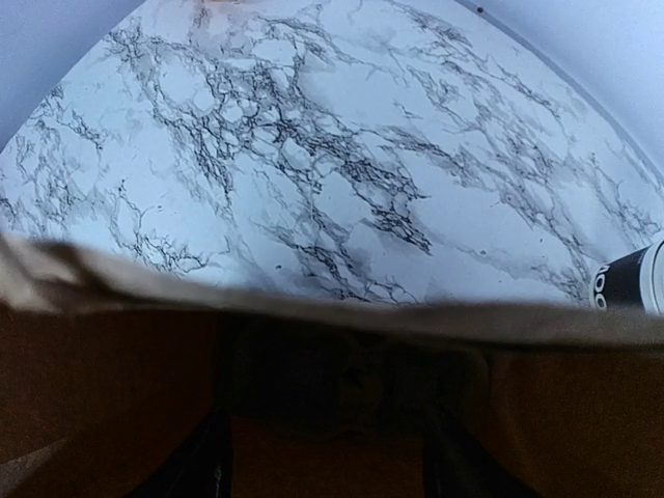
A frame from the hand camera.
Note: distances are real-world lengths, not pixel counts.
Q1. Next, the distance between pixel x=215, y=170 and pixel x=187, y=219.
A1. 2.3 inches

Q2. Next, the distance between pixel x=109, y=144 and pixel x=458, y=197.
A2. 15.9 inches

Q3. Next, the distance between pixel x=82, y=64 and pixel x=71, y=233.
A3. 10.6 inches

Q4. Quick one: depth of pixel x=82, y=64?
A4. 15.9 inches

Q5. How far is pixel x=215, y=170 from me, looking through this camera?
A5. 14.0 inches

